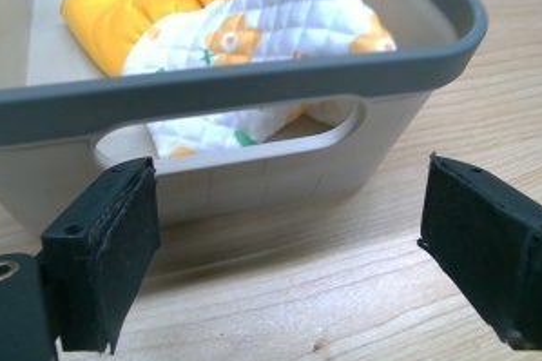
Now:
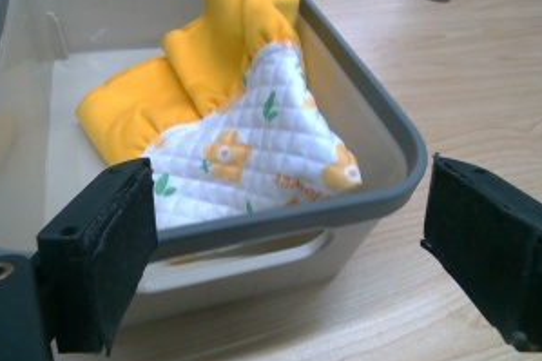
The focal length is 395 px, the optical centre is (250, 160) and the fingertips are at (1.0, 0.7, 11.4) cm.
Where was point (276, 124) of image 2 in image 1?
out of view
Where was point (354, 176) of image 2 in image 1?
[389, 49]
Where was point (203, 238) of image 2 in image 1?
[197, 91]
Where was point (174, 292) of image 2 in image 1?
[169, 183]
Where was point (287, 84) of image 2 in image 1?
out of view
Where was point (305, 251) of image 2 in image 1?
[329, 139]
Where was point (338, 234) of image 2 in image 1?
[371, 111]
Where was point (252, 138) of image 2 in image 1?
[263, 19]
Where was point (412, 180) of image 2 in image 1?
[468, 41]
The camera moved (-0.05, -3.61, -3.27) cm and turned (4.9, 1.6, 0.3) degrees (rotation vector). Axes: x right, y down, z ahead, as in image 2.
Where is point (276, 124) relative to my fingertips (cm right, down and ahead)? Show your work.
Same point in image 1: out of view, so can't triangulate
Depth ≈ 20.1 cm
Right of the camera = (x - centre x) * depth / focal length = (276 - 250) * 20.1 / 395 = 1.3 cm
Down from the camera = (y - centre y) * depth / focal length = (124 - 160) * 20.1 / 395 = -1.8 cm
Offset = (right, down, depth) - fingertips = (1.3, -1.8, 20.1) - (1.0, 0.7, 11.4) = (0.3, -2.5, 8.7) cm
Would the fingertips close on that exact spot? no
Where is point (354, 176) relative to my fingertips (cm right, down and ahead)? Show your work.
Same point in image 1: (389, 49)
Lens distortion: small
With the camera's turn undone = (389, 49) rotated by (-4.9, -1.6, -0.3) degrees = (374, 85)
Parallax in y = 85 - 176 = -91 px
Pixels from centre = 85 - 160 = -75 px
Depth = (focal length * move down - pixels from centre * move ahead) / parallax = (395 * (-3.61) - (-75) * (-3.27)) / (-91) = (-1425.95 - 245.25) / (-91) = -1671.2 / (-91) = 18.4 cm
Right of the camera = (x - centre x) * depth / focal length = (354 - 250) * 18.4 / 395 = 4.8 cm
Down from the camera = (y - centre y) * depth / focal length = (176 - 160) * 18.4 / 395 = 0.7 cm
Offset = (right, down, depth) - fingertips = (4.8, 0.7, 18.4) - (1.0, 0.7, 11.4) = (3.8, 0.0, 7.0) cm
Would the fingertips close on that exact spot? no
